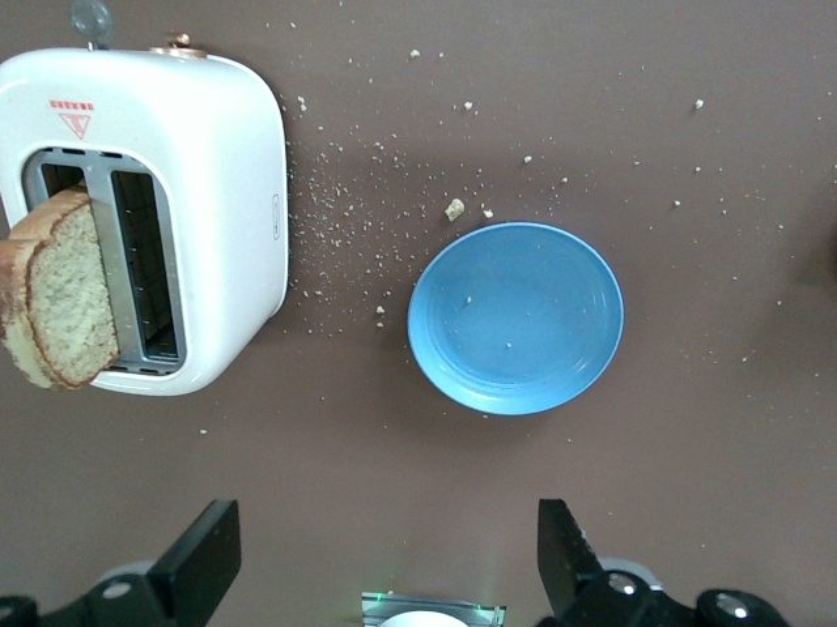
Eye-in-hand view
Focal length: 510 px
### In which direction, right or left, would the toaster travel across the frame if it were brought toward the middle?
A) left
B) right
B)

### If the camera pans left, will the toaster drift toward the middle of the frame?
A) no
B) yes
B)

